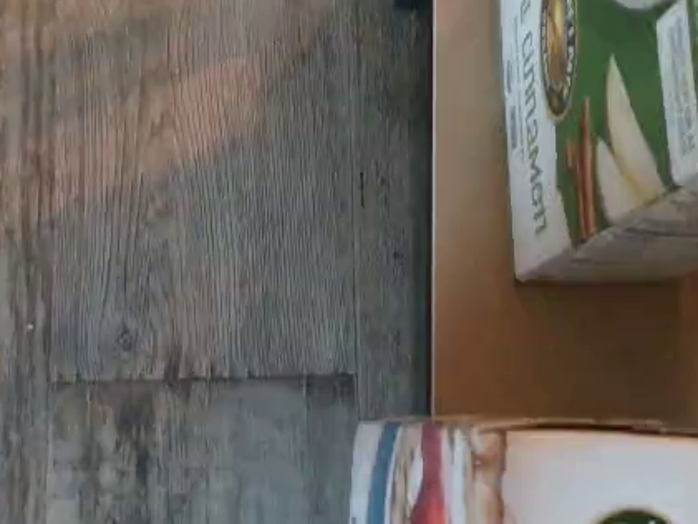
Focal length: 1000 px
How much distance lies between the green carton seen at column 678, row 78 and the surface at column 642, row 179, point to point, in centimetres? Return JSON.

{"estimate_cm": 3.1}

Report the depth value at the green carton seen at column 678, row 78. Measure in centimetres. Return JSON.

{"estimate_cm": 21.6}

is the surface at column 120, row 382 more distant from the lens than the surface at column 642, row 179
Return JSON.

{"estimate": true}

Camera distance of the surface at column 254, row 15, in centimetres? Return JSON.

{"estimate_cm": 47.1}

